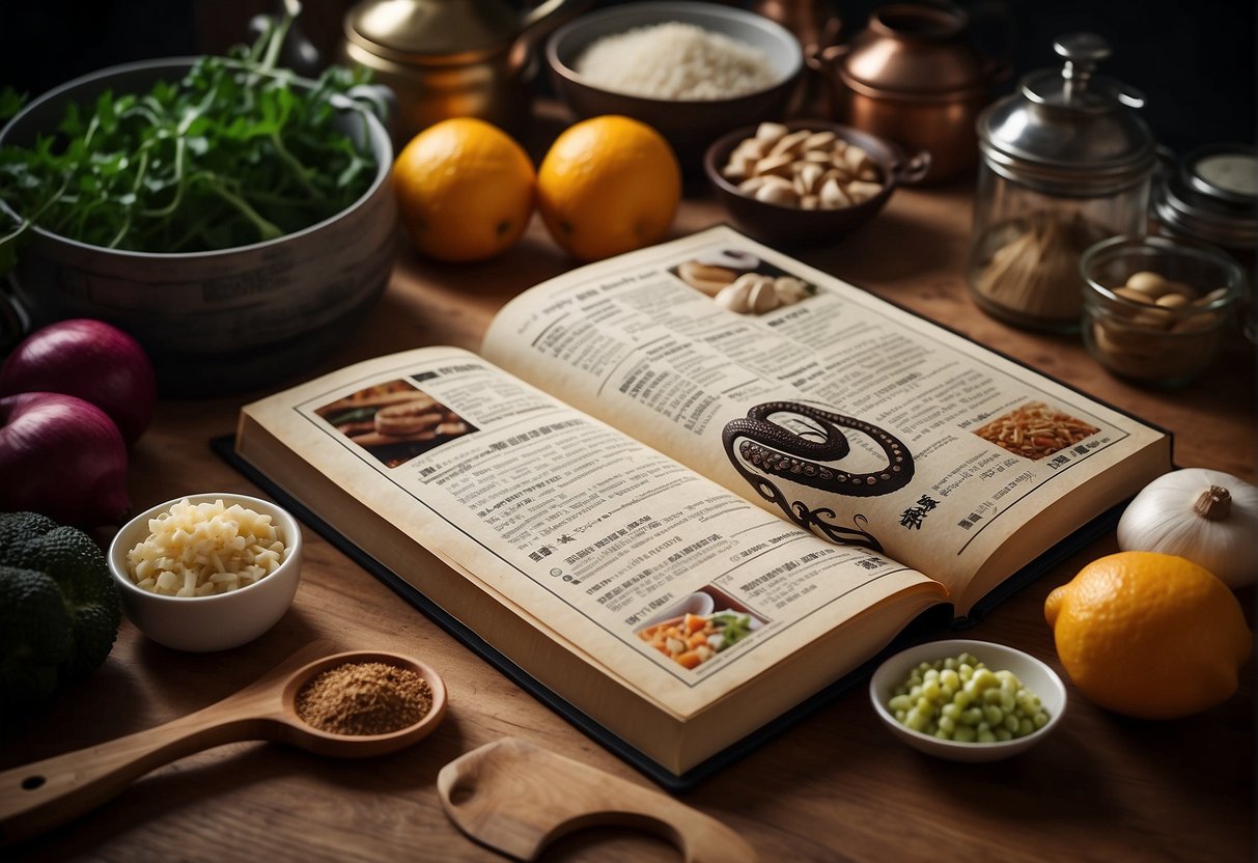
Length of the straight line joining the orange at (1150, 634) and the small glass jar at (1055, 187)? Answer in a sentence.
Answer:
The distance is about 29.3 centimetres.
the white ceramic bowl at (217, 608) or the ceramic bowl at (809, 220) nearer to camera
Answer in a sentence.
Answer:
That would be the white ceramic bowl.
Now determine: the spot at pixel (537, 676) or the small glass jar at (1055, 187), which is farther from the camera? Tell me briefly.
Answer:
The small glass jar at (1055, 187), I'd say.
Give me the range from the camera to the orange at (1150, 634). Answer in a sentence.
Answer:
The orange at (1150, 634) sits about 67.5 centimetres away.
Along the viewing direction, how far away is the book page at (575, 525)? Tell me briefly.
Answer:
Depth: 73.8 centimetres.
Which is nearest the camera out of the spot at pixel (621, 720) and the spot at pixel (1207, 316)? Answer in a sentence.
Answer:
The spot at pixel (621, 720) is closer.
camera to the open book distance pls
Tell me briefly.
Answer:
Around 77.1 centimetres.
